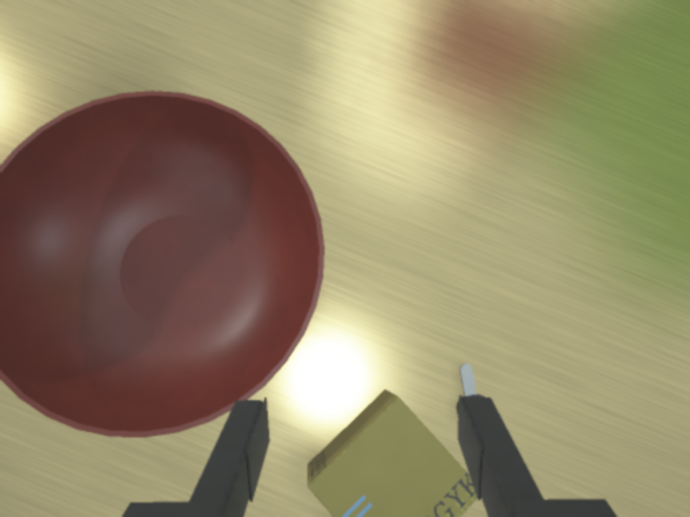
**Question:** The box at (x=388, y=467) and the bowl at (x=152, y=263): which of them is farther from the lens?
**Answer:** bowl

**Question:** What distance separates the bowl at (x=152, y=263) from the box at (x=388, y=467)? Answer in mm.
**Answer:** 198

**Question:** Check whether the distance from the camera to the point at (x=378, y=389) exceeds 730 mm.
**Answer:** Nope.

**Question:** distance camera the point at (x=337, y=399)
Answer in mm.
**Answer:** 322

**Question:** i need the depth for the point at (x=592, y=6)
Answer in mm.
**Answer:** 391

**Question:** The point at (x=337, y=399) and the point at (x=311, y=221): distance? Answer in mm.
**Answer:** 122

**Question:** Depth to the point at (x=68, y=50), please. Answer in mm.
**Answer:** 352

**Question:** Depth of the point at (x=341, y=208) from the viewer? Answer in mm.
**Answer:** 346

